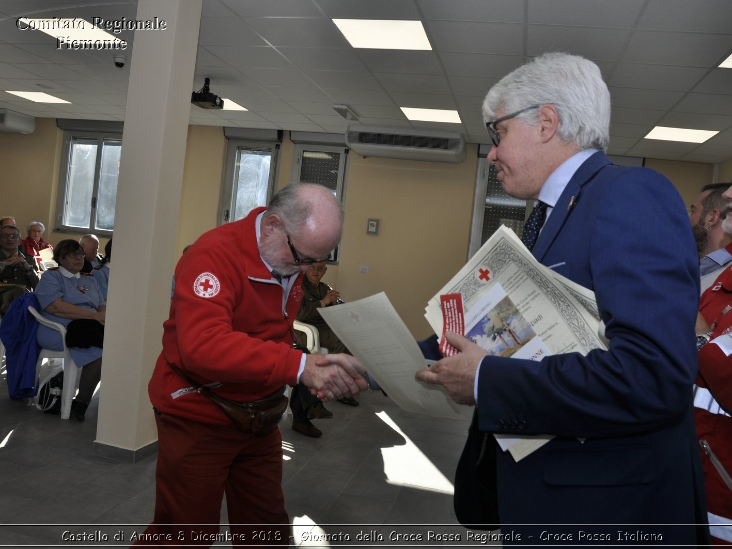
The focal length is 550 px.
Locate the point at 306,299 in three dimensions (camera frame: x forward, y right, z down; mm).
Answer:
(5723, -619, 264)

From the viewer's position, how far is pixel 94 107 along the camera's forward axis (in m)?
8.65

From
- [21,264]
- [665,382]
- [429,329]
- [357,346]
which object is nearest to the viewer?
[665,382]

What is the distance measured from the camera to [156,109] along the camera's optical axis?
3.29 metres

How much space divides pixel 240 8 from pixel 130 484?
11.8 ft

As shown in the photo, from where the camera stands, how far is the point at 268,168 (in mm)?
9281

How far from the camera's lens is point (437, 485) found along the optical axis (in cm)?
360

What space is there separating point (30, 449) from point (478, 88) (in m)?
5.02

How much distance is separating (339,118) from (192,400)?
6.64 metres

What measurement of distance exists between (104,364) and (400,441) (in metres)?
2.33

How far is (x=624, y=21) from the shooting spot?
3892mm

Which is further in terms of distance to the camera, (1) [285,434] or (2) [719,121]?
(2) [719,121]

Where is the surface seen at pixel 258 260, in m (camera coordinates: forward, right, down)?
(1.68, -0.33, -0.04)

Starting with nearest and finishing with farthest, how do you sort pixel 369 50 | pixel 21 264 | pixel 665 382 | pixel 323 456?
1. pixel 665 382
2. pixel 323 456
3. pixel 369 50
4. pixel 21 264

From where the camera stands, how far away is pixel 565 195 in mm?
1061

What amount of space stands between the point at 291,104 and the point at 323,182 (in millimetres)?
2102

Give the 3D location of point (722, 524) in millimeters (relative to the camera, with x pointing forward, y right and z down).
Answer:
(1336, 864, 605)

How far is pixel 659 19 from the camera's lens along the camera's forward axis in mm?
3802

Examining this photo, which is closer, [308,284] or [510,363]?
[510,363]

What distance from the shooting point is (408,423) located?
5.05 metres

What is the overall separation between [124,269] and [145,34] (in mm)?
1423

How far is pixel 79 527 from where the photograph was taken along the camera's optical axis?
256cm
